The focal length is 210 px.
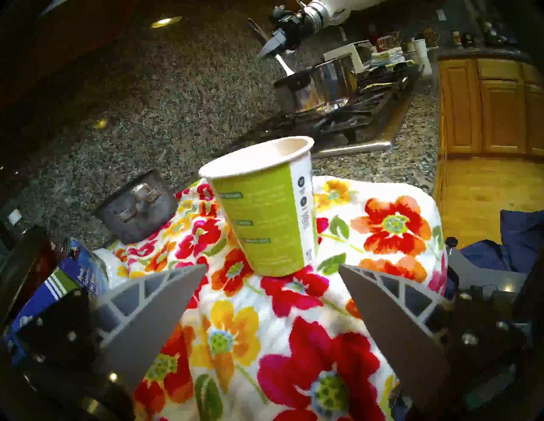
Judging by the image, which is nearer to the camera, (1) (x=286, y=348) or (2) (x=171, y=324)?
(2) (x=171, y=324)

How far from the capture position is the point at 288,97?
44.3 centimetres

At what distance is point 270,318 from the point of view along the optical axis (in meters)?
0.147

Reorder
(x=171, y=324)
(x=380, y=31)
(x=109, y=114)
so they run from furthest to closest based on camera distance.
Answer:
(x=380, y=31) → (x=109, y=114) → (x=171, y=324)

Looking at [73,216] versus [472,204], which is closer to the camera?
[73,216]

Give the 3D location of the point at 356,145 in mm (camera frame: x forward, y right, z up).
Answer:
(317, 134, 104)

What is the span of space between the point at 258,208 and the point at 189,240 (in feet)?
0.678

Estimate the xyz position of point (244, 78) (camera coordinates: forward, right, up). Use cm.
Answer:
(76.6, -10.4, 52.5)

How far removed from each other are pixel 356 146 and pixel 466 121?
5.568 feet

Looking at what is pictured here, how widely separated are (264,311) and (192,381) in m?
0.071

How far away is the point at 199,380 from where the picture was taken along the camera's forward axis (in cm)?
11.8

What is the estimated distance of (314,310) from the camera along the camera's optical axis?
0.431 feet

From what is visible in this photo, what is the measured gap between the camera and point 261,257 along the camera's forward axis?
0.159m

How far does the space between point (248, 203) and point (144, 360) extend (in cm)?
9.4

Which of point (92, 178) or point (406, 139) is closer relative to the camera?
point (406, 139)

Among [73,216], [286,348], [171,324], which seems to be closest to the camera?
[171,324]

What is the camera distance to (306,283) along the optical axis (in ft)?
0.513

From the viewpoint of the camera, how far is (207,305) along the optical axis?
0.177 metres

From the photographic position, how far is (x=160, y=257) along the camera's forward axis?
0.294 meters

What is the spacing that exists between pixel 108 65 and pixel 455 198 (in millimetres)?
1814

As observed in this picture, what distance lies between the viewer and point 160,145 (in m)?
0.575

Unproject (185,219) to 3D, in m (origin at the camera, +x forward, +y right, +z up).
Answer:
(0.371, -0.157, -0.015)

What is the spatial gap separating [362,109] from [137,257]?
0.496 metres
